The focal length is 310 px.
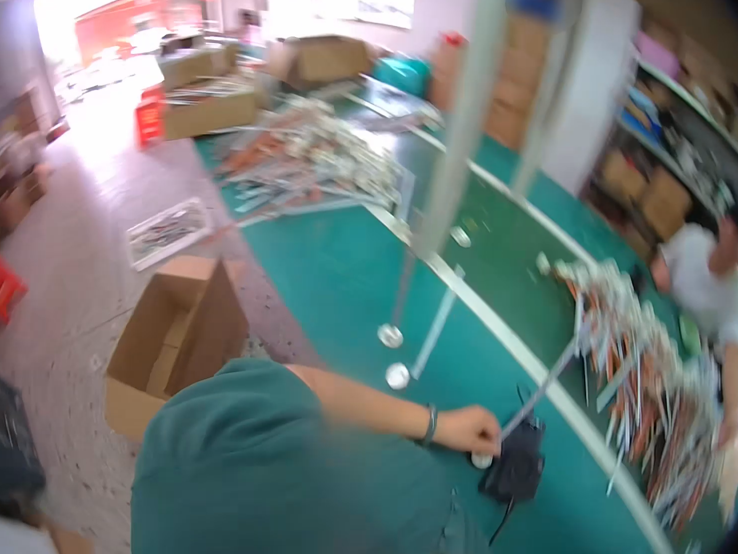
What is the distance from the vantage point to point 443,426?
377 millimetres

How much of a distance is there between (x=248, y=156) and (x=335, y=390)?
72.7cm

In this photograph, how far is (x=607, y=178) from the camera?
4.008ft

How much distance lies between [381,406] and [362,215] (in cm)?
48.0

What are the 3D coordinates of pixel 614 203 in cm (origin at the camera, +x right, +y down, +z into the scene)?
(144.5, -40.5, 132.1)

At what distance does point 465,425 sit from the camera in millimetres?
380

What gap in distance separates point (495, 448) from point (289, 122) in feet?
3.116

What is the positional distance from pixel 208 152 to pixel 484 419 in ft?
3.593

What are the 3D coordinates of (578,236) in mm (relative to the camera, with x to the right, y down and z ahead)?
(662, -119, 795)

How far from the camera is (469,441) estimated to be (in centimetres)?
38.6

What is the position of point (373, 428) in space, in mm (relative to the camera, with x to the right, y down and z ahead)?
(10, 194, 362)

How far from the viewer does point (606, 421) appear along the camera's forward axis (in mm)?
443

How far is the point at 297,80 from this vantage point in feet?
4.141

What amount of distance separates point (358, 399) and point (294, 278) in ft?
1.065

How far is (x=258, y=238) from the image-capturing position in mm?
684

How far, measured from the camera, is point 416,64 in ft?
6.828

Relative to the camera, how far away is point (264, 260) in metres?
0.650
